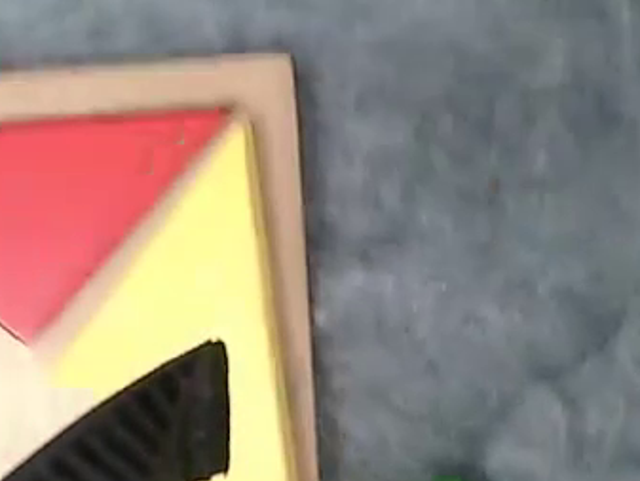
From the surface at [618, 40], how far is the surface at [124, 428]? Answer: It's about 0.141 metres.
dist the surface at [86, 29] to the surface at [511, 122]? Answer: 0.097 metres or so.
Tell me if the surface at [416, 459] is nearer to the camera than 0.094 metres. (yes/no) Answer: No
